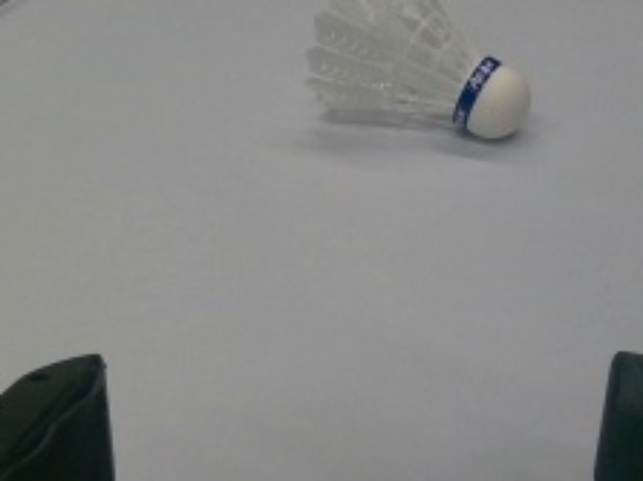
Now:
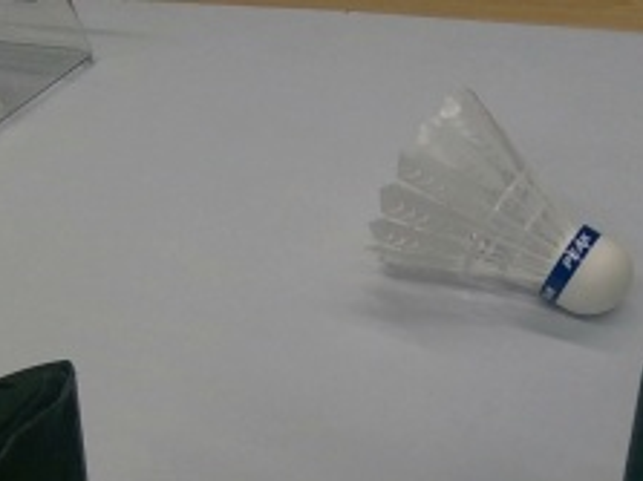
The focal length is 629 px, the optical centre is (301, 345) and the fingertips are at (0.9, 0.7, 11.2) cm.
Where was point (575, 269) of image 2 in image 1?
[479, 91]
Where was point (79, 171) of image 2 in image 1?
[47, 56]
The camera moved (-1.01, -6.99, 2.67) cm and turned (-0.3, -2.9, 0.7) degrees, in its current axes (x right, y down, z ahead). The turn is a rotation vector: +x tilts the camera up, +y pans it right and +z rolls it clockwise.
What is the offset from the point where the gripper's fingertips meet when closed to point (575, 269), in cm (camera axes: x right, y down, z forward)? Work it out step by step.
In image 1: (479, 91)
Lens distortion: small
Without the rotation = (479, 91) rotated by (0.3, 2.9, -0.7) degrees = (511, 81)
Shift in y = 81 − 269 = -188 px
Pixels from centre = 81 − 345 = -264 px
Depth = (focal length × move down − pixels from centre × move ahead) ÷ shift = (629 × (-6.99) − (-264) × 2.67) ÷ (-188) = (-4396.71 − (-704.88)) ÷ (-188) = -3691.83 ÷ (-188) = 19.6 cm
Right of the camera = (x − centre x) × depth ÷ focal length = (575 − 301) × 19.6 ÷ 629 = 8.5 cm
Down from the camera = (y − centre y) × depth ÷ focal length = (269 − 345) × 19.6 ÷ 629 = -2.4 cm
From the fingertips = (right, down, depth) − fingertips = (8.5, -2.4, 19.6) − (0.9, 0.7, 11.2) = (7.6, -3.1, 8.4) cm
Would closing now pinch that exact spot? no
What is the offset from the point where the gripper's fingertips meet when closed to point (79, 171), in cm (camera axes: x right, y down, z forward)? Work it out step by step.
In image 1: (47, 56)
Lens distortion: small
Without the rotation = (47, 56) rotated by (0.3, 2.9, -0.7) degrees = (79, 60)
Shift in y = 60 − 171 = -111 px
Pixels from centre = 60 − 345 = -285 px
Depth = (focal length × move down − pixels from centre × move ahead) ÷ shift = (629 × (-6.99) − (-285) × 2.67) ÷ (-111) = (-4396.71 − (-760.95)) ÷ (-111) = -3635.76 ÷ (-111) = 32.8 cm
Right of the camera = (x − centre x) × depth ÷ focal length = (79 − 301) × 32.8 ÷ 629 = -11.6 cm
Down from the camera = (y − centre y) × depth ÷ focal length = (171 − 345) × 32.8 ÷ 629 = -9.1 cm
From the fingertips = (right, down, depth) − fingertips = (-11.6, -9.1, 32.8) − (0.9, 0.7, 11.2) = (-12.5, -9.8, 21.6) cm
Would closing now pinch that exact spot? no
